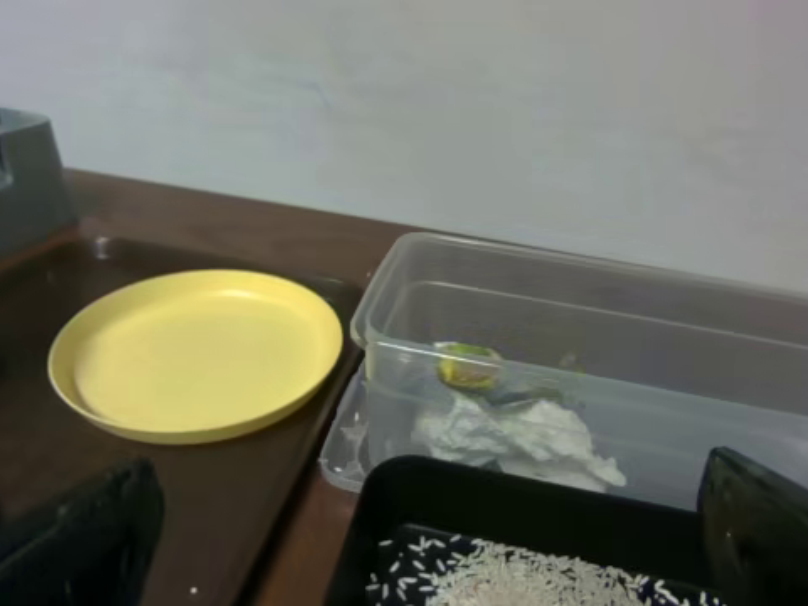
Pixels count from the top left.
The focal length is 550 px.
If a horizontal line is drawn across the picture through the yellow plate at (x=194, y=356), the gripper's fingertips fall below it.
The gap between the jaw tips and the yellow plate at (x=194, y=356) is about 32.4 centimeters.
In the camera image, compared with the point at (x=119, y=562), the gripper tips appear higher.
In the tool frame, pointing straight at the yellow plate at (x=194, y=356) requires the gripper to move down.
